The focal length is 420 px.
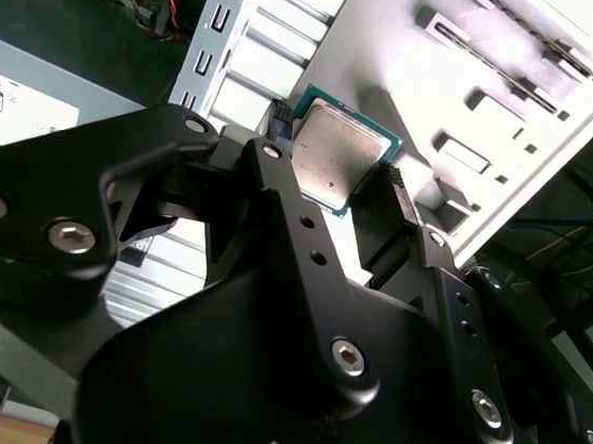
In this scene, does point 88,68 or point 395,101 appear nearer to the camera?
point 88,68

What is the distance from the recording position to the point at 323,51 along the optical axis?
14.17 inches

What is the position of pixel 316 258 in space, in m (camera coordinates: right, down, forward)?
(0.004, 0.007, 0.087)

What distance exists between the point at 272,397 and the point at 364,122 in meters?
0.10

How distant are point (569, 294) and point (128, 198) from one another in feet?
6.42

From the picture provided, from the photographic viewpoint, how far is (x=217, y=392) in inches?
2.38

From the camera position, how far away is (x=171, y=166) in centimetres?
10.5

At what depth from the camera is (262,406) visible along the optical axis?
2.43 inches

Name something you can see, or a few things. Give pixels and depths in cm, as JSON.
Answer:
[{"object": "cpu", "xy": [335, 151], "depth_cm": 14.9}]

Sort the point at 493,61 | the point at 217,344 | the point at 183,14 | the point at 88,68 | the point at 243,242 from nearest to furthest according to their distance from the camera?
the point at 217,344, the point at 243,242, the point at 183,14, the point at 88,68, the point at 493,61

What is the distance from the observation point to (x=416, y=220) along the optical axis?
13.3cm

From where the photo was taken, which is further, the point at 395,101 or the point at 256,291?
the point at 395,101

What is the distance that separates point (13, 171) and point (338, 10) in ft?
1.08

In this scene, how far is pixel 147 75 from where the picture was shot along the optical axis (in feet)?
1.13

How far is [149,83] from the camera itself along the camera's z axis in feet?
1.14

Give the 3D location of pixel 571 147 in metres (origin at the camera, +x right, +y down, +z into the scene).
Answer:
(0.274, -0.074, 0.414)

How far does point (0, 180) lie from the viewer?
6.9 centimetres
